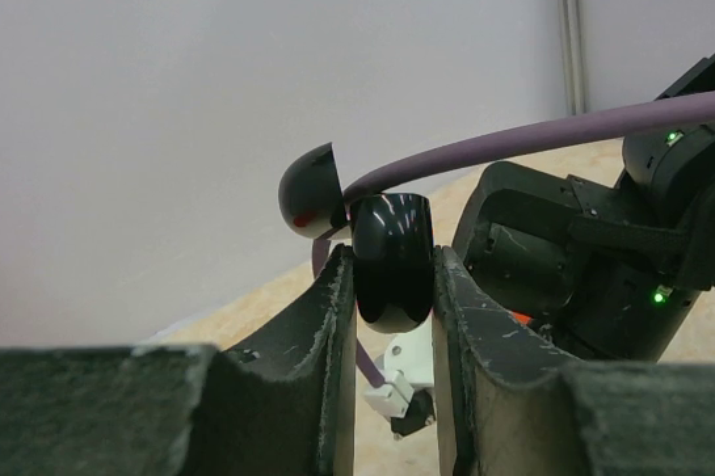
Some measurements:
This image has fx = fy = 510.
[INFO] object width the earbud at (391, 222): 2 cm
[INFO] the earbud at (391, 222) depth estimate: 12 cm
